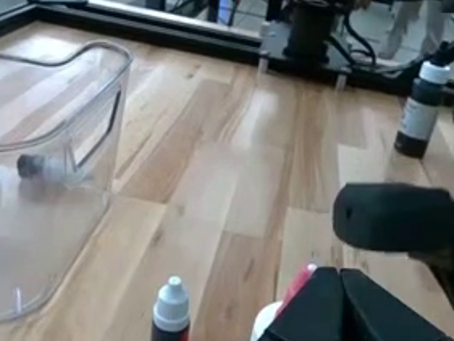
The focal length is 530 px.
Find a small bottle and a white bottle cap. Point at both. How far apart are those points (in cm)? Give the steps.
Small bottle: at (428, 86), depth ≈ 52.3 cm
White bottle cap: at (173, 299), depth ≈ 25.4 cm
Offset across the image ≈ 25.3 cm
Depth offset = 52.3 − 25.4 = 26.9 cm
Total distance = √(offset across the image² + depth offset²) = √(25.3² + 26.9²) = 36.9 cm
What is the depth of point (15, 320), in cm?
27.2
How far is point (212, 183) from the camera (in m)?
0.432
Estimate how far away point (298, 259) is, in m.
0.366
